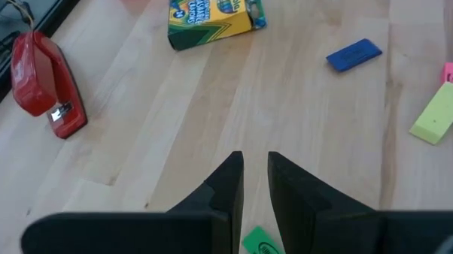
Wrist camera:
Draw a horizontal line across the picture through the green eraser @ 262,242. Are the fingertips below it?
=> no
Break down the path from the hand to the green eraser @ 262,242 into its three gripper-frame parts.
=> 12 millimetres to the right / 92 millimetres down / 43 millimetres forward
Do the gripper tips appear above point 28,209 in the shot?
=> yes
